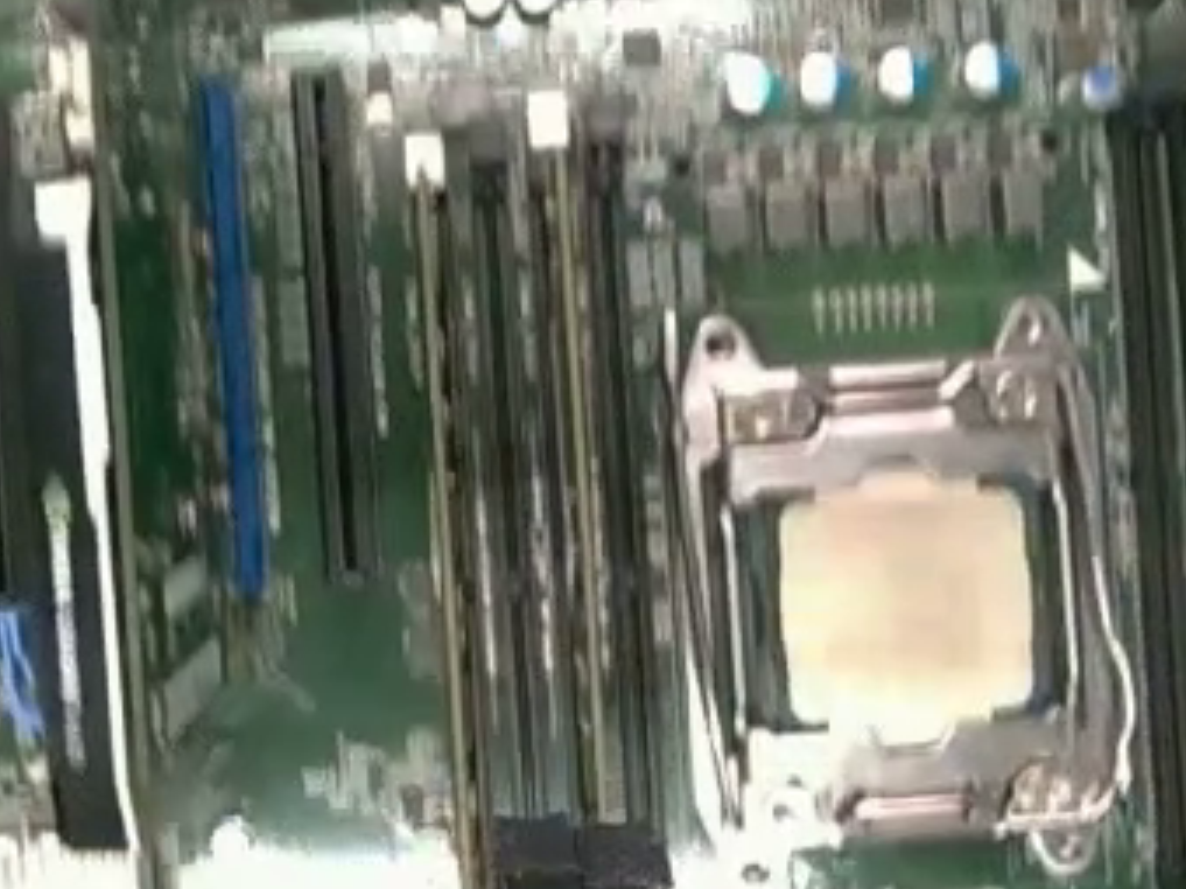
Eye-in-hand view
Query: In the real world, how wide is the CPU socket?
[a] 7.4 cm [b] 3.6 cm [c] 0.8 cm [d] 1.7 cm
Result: [a] 7.4 cm
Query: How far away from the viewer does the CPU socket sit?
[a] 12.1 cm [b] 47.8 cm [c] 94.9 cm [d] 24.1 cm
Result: [d] 24.1 cm
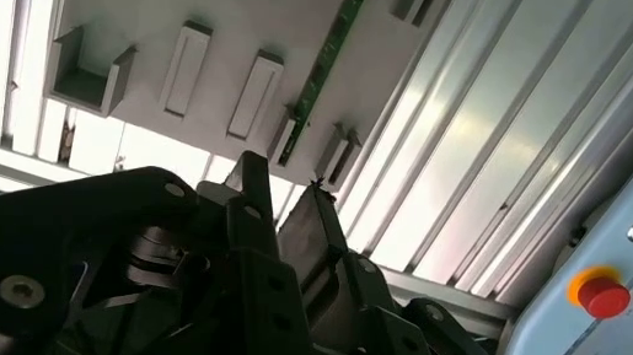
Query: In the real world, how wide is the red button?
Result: 3.0 cm
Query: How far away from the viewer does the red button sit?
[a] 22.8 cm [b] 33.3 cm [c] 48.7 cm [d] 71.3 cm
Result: [b] 33.3 cm
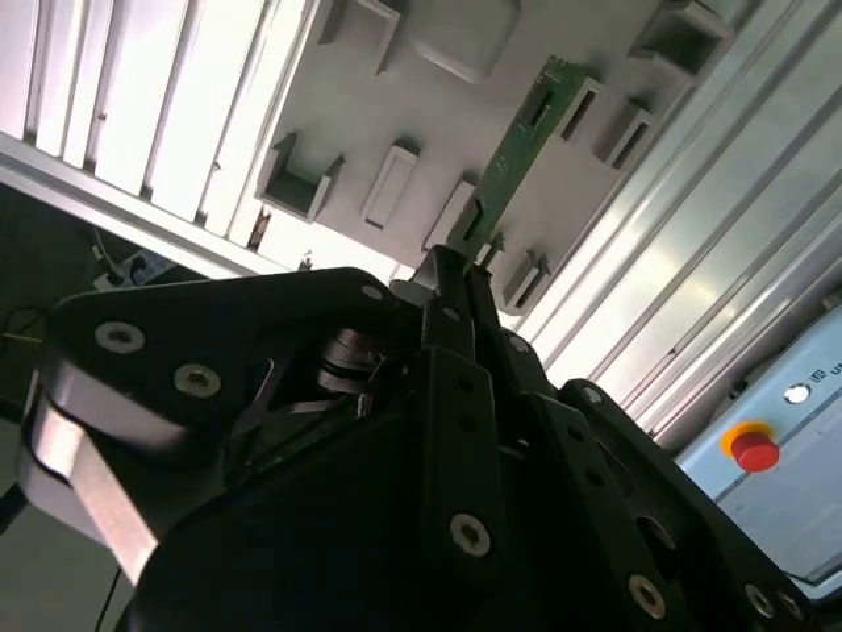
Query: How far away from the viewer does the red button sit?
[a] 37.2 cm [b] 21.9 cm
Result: [a] 37.2 cm
